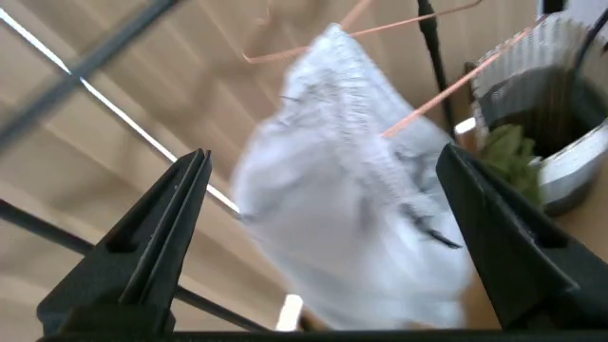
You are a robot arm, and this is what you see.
I need to know if point (x=391, y=78) is closer than 200 cm to the camera.
Answer:
yes
Give an estimate of the distance between point (x=513, y=150) and point (x=110, y=186).
Answer:
Around 96.1 cm, point to point.
How much further from the camera does point (x=513, y=150) appear to be than point (x=33, y=172)?
Answer:
About 17.4 cm.
